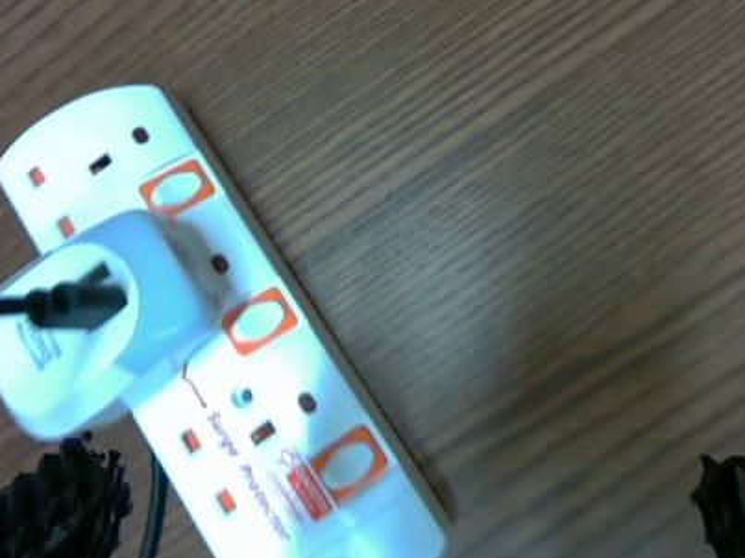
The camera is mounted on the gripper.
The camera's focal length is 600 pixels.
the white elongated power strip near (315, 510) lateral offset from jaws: left 3.4 cm
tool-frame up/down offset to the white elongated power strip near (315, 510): down 7.7 cm
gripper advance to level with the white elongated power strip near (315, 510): 6.7 cm
